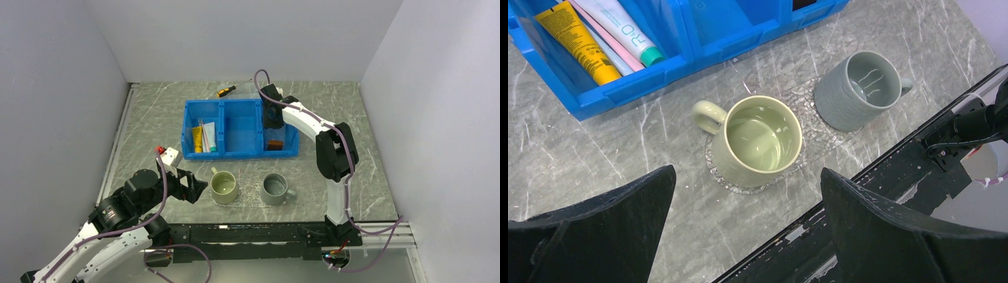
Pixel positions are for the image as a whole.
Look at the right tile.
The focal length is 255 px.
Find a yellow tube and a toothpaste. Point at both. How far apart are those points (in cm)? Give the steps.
Yellow tube: at (576, 40), depth ~ 31.8 cm
Toothpaste: at (619, 27), depth ~ 33.7 cm
Gap in the image plane ~ 5.2 cm
Depth gap = 33.7 - 31.8 = 1.9 cm
Total distance = sqrt(gap in the image plane**2 + depth gap**2) = sqrt(5.2**2 + 1.9**2) = 5.5 cm
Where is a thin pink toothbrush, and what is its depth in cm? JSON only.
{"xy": [621, 51], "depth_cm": 34.5}
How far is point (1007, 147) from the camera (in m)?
0.511
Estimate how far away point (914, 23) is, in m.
0.546
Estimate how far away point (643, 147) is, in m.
0.332
